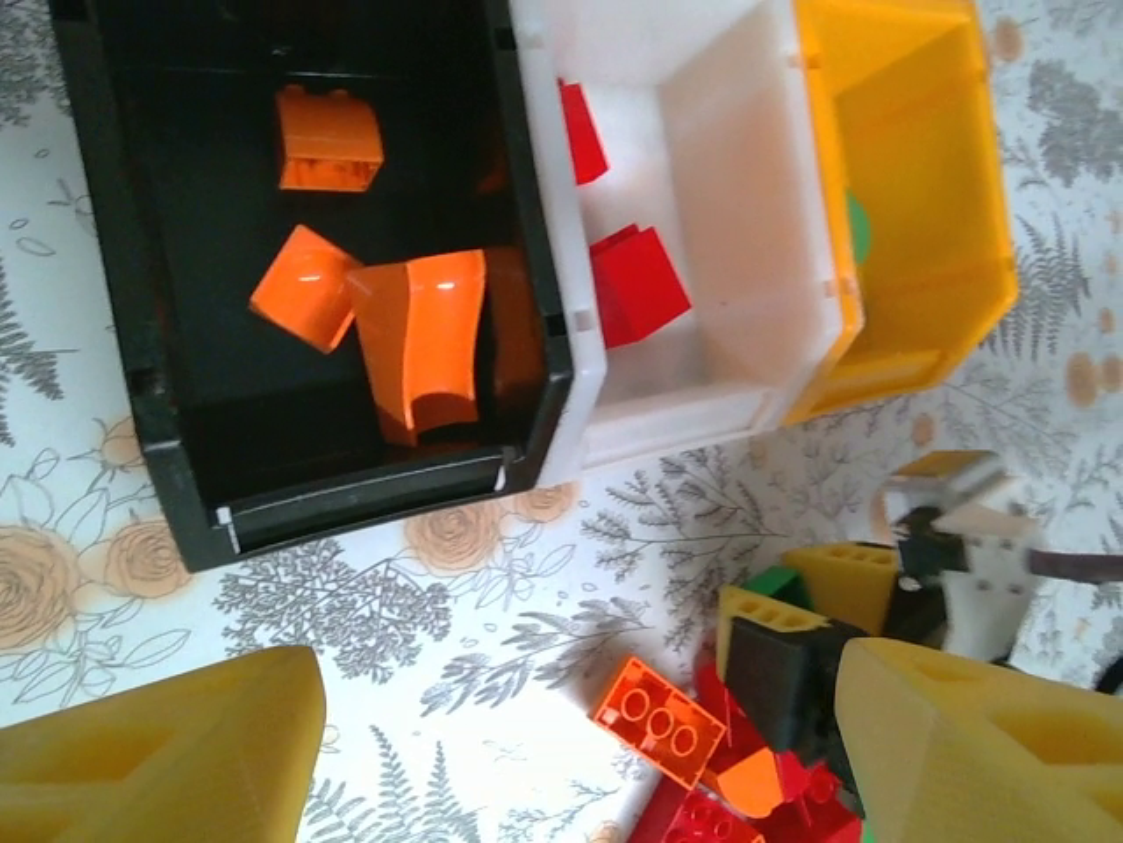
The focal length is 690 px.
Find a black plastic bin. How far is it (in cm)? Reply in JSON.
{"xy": [267, 452], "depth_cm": 24.4}
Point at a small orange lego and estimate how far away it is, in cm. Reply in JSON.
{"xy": [329, 130], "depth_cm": 22.7}
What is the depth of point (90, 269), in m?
0.224
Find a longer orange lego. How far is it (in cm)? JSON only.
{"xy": [418, 306], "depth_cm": 22.4}
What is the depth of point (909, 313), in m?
0.358
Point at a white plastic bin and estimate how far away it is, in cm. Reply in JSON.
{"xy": [695, 86], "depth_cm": 29.7}
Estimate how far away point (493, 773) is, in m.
0.282
